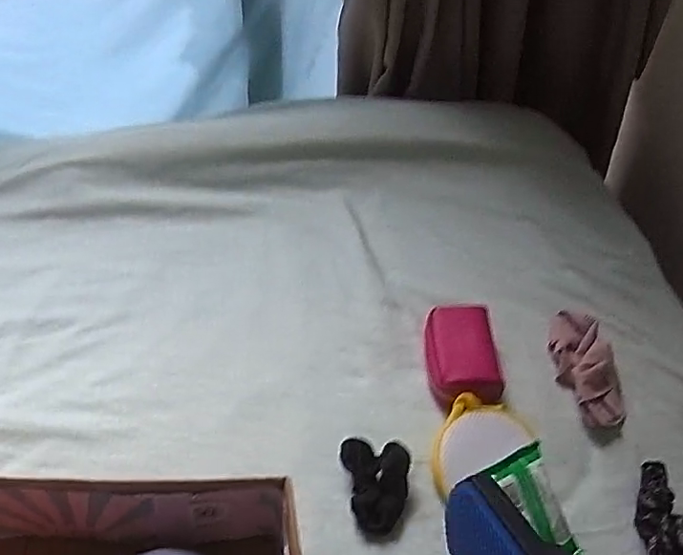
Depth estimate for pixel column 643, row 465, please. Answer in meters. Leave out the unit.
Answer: 0.463
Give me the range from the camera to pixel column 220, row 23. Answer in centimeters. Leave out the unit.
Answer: 94.1
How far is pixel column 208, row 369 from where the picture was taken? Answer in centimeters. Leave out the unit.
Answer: 53.0
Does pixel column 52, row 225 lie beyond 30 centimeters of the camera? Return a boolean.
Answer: True
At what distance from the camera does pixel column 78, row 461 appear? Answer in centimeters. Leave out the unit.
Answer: 45.1
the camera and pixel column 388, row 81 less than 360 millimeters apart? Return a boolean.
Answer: False
